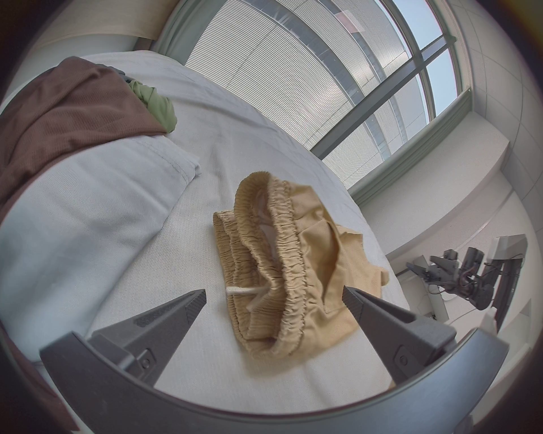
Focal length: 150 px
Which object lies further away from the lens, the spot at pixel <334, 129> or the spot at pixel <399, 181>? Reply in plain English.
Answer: Out of the spot at pixel <334, 129> and the spot at pixel <399, 181>, the one further from the camera is the spot at pixel <399, 181>.
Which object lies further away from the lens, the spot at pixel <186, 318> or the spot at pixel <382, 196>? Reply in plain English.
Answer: Out of the spot at pixel <186, 318> and the spot at pixel <382, 196>, the one further from the camera is the spot at pixel <382, 196>.
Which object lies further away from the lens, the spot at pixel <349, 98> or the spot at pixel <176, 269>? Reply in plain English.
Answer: Out of the spot at pixel <349, 98> and the spot at pixel <176, 269>, the one further from the camera is the spot at pixel <349, 98>.
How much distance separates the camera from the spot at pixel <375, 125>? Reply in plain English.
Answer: Looking through the camera, the spot at pixel <375, 125> is about 1.153 m away.
